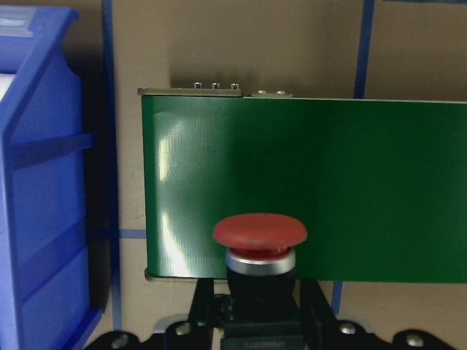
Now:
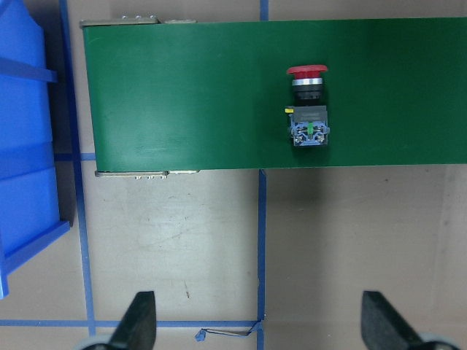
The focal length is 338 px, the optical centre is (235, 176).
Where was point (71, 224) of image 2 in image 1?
[103, 311]
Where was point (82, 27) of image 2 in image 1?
[141, 95]
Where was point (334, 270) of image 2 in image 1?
out of view
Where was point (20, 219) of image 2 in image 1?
[49, 334]
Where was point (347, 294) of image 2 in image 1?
out of view
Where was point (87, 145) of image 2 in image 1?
[128, 221]
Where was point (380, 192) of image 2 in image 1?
out of view
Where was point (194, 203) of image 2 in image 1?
hidden
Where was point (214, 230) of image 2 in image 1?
hidden
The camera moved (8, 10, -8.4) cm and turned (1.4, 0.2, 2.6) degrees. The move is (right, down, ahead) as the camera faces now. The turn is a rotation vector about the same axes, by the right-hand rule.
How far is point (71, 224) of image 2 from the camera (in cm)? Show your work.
Match in image 1: (103, 311)
Lens distortion: small
With the camera's turn undone = (103, 311) rotated by (-1.4, -0.2, -2.6) degrees = (107, 327)
Parallax in y = 327 - 224 = 103 px
Pixels from centre = 327 - 176 = 151 px
Depth = (focal length * move down - pixels from centre * move ahead) / parallax = (338 * 10 - 151 * (-8.4)) / 103 = (3380 - (-1268.4)) / 103 = 4648.4 / 103 = 45.1 cm
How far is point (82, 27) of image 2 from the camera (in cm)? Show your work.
Match in image 1: (141, 95)
Lens distortion: small
With the camera's turn undone = (141, 95) rotated by (-1.4, -0.2, -2.6) degrees = (137, 108)
Parallax in y = 108 - 27 = 81 px
Pixels from centre = 108 - 176 = -68 px
Depth = (focal length * move down - pixels from centre * move ahead) / parallax = (338 * 10 - (-68) * (-8.4)) / 81 = (3380 - 571.2) / 81 = 2808.8 / 81 = 34.7 cm
